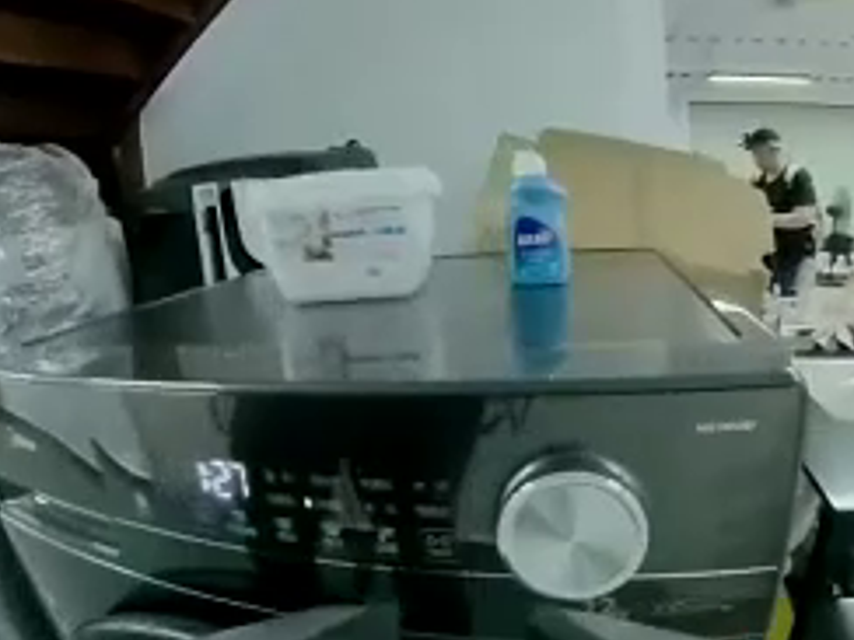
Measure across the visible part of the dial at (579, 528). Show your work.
Real size ≈ 6.3 cm
Opposite edges: (495, 528), (649, 528)
Size in the image = 649 - 495 = 154 px
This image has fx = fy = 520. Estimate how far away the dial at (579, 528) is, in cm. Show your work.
Depth = focal length × real size / size in the image = 520 × 6.3 / 154 = 21.3 cm
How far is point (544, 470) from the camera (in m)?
0.213
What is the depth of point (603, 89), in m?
1.522
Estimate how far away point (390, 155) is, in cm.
164.7
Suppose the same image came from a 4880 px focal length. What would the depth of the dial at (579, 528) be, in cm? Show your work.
Depth = focal length × real size / size in the image = 4880 × 6.3 / 154 = 199.6 cm
